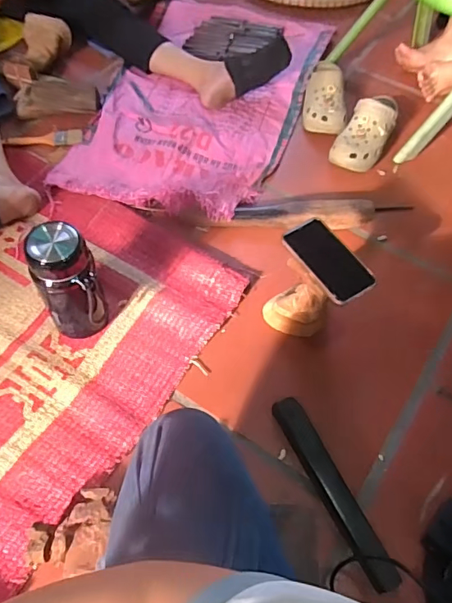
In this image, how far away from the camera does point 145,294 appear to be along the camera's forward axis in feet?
2.859

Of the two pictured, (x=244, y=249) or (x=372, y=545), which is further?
(x=244, y=249)

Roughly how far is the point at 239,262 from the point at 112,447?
41.8 cm

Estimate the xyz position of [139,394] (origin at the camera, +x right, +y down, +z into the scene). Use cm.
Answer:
(-14.7, 15.7, 77.6)

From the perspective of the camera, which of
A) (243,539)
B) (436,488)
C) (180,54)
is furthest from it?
(180,54)

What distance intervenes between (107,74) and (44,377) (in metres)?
0.813

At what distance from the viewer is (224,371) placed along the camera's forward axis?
0.806 meters

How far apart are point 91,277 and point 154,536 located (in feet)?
1.299

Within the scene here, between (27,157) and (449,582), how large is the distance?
1.095 metres

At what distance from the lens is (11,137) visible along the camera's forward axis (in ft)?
3.528

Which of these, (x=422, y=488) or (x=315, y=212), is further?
(x=315, y=212)

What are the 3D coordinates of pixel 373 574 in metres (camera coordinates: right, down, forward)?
(0.204, 0.379, 0.628)

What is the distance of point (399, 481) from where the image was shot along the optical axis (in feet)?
2.373

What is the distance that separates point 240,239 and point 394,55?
69.6cm

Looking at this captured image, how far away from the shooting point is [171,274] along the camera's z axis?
911 mm

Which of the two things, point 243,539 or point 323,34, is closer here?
point 243,539

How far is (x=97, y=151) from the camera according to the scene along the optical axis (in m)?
1.066

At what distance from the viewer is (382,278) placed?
0.902m

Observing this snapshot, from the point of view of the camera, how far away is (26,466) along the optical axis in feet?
2.310

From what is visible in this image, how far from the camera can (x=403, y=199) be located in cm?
104.7

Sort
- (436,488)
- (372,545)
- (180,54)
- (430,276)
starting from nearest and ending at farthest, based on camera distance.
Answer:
(372,545), (436,488), (430,276), (180,54)

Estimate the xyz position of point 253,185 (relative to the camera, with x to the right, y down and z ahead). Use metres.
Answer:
(0.058, -0.245, 1.026)

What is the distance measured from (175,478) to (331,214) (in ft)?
2.094
